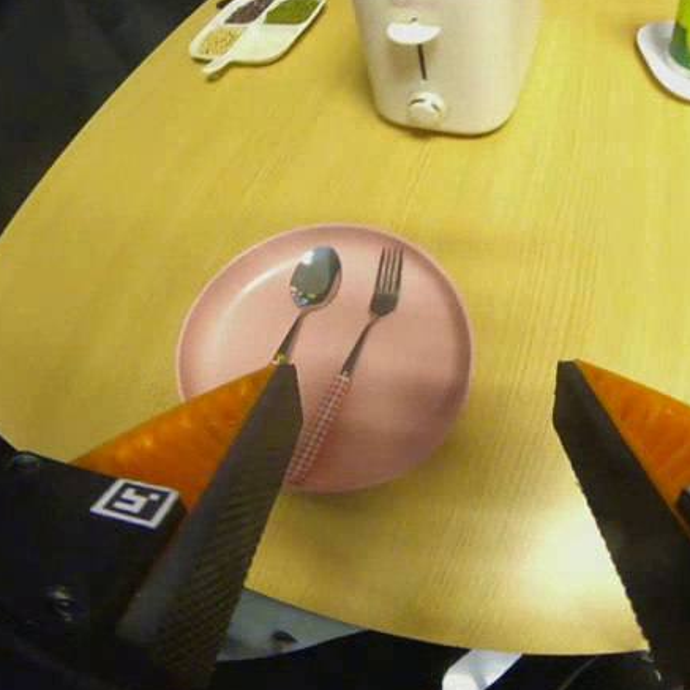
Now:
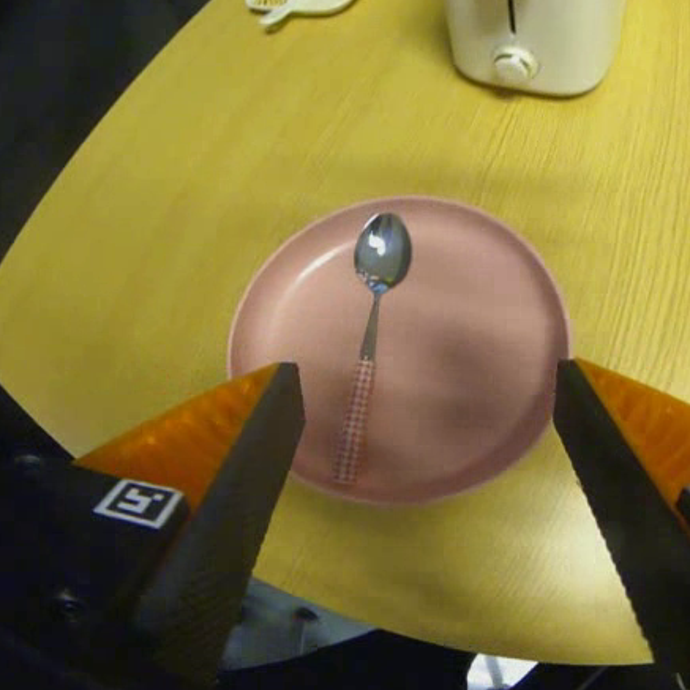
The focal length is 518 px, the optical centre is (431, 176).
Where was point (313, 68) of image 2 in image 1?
[250, 113]
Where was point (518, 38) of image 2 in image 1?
[429, 84]
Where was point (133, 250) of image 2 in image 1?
[89, 280]
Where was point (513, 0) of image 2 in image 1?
[424, 50]
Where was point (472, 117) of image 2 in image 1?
[392, 156]
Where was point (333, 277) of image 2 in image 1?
[268, 297]
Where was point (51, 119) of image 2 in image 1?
[6, 158]
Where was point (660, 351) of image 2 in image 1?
[564, 355]
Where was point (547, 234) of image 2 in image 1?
[457, 256]
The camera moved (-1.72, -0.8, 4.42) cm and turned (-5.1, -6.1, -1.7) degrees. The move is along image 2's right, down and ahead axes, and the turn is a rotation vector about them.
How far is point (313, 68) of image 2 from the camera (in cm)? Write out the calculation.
Same point in image 1: (250, 113)
Lens distortion: too large to triangulate
Depth by eye ≈ 47.1 cm
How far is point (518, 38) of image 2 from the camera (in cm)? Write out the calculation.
Same point in image 1: (429, 84)
Lens distortion: too large to triangulate
Depth by eye ≈ 34.7 cm
